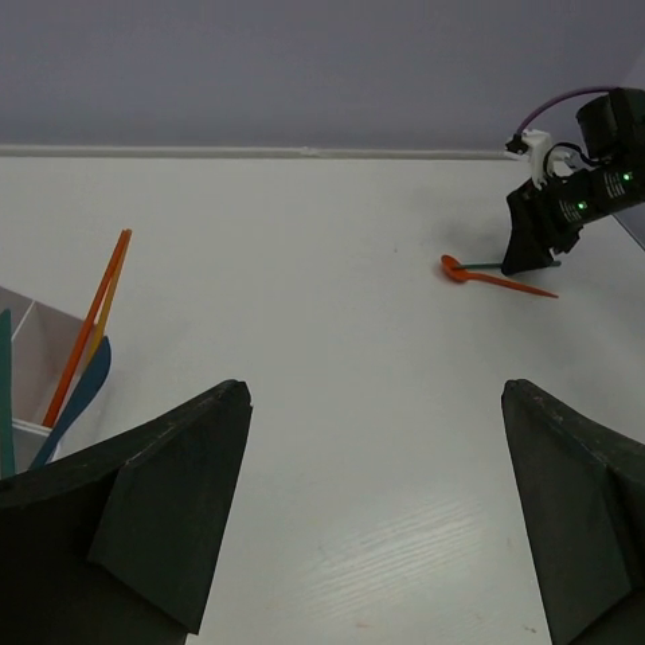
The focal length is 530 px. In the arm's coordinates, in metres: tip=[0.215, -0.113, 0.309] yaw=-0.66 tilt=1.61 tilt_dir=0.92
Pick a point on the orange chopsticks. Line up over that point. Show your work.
Orange chopsticks: pixel (86, 325)
Going straight down, the gripper lands at: (265, 627)
Error right in the picture ~ -0.165 m
Error up in the picture ~ 0.172 m
Picture right, in the arm's axes = (cos(yaw), sin(yaw)) = (cos(-0.66), sin(-0.66)) = (0.790, -0.613)
Picture up, in the arm's axes = (-sin(yaw), cos(yaw)) = (0.613, 0.790)
Move = error right * picture right + error up * picture up = -0.165 * (0.790, -0.613) + 0.172 * (0.613, 0.790) = (-0.025, 0.237) m
Goal = tip + move = (0.215, -0.113) + (-0.025, 0.237) = (0.190, 0.124) m
Length of the move = sqrt((-0.025)**2 + 0.237**2) = 0.238 m
Lined up before moving (within 0.02 m)? 0.238 >= 0.02, so no
